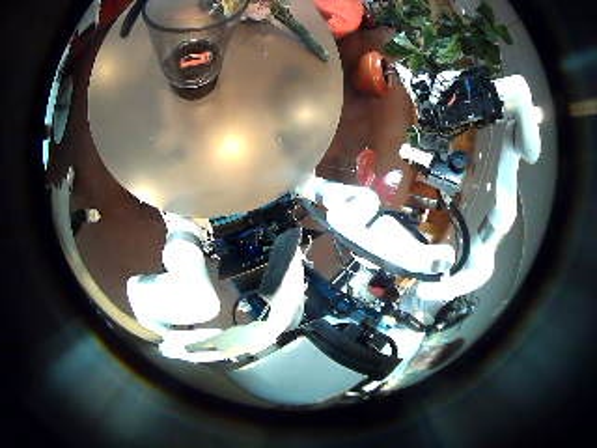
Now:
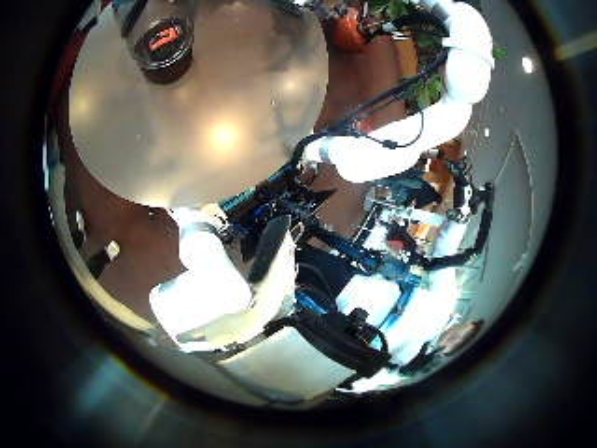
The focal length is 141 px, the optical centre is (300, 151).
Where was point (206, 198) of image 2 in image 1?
[201, 213]
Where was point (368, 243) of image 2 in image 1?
[347, 286]
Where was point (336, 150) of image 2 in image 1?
[332, 197]
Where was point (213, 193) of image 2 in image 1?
[207, 208]
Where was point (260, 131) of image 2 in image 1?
[264, 162]
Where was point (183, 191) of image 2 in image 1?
[183, 199]
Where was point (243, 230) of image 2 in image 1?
[225, 248]
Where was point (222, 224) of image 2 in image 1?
[207, 238]
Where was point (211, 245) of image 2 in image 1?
[193, 254]
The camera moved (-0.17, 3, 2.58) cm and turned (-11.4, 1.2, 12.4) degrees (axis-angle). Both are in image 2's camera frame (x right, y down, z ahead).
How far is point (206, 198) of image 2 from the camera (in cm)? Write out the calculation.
Same point in image 1: (201, 213)
Lens distortion: too large to triangulate
Depth by eye: about 29.1 cm
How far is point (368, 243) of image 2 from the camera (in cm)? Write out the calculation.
Same point in image 1: (347, 286)
Lens distortion: too large to triangulate
Depth by eye: about 250.1 cm
